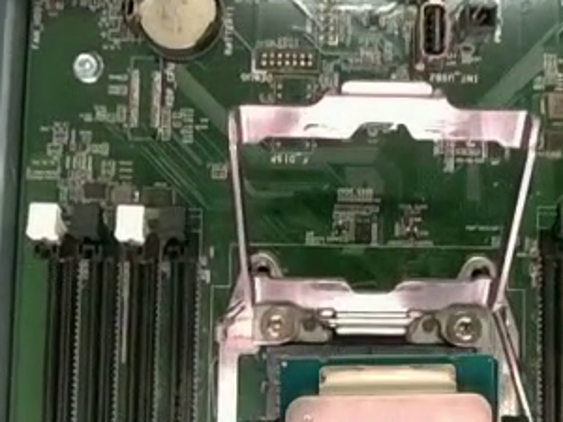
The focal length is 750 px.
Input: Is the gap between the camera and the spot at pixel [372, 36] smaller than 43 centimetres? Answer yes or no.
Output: Yes.
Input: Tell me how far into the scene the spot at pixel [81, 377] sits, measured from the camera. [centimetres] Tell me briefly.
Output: Roughly 19.4 centimetres from the viewpoint.
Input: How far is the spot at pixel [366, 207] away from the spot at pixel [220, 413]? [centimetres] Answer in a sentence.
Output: I'd say 6.3 centimetres.
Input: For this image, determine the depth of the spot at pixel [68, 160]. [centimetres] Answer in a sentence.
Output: It's 19.7 centimetres away.
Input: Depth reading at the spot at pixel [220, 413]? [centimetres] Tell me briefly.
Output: Roughly 19.2 centimetres from the viewpoint.
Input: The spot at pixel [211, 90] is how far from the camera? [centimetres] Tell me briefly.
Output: Maybe 19.5 centimetres.
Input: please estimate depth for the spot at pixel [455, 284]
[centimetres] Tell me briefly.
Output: Roughly 18.8 centimetres.
